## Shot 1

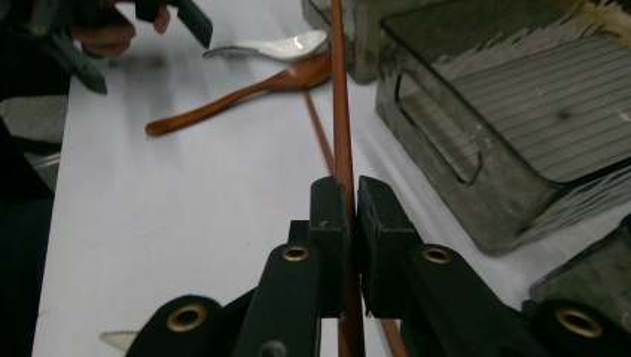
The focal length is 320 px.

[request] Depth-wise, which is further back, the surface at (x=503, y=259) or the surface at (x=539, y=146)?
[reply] The surface at (x=539, y=146).
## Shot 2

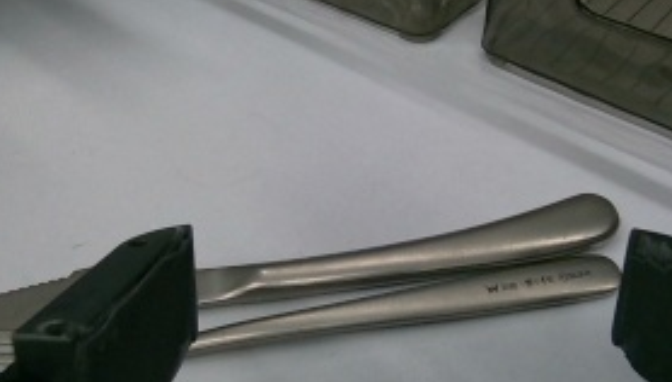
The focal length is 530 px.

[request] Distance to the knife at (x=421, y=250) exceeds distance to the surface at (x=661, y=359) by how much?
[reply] Around 2.8 inches.
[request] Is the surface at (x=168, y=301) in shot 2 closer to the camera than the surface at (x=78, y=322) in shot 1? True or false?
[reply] True.
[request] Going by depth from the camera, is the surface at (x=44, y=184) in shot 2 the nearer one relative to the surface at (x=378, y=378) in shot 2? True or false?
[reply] False.
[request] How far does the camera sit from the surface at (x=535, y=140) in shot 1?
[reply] Around 9.4 inches.
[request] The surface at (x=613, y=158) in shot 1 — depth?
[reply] Around 8.8 inches.
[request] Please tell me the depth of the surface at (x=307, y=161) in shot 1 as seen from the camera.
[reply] Around 9.7 inches.
